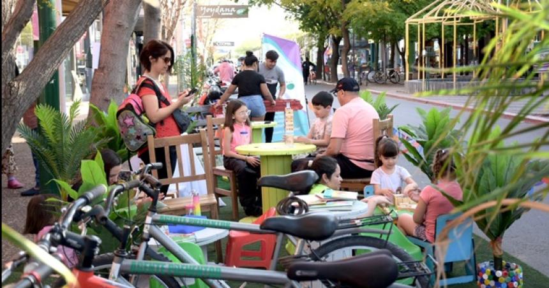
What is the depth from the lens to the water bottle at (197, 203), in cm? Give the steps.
Edges: (196, 191), (197, 216)
True size across the view ≈ 19.0 cm
Size in the image = √((197 − 196)² + (216 − 191)²) = 25 px
Focal length ≈ 750 px
Depth = focal length × true size ÷ size in the image = 750 × 19.0 ÷ 25 = 570.0 cm
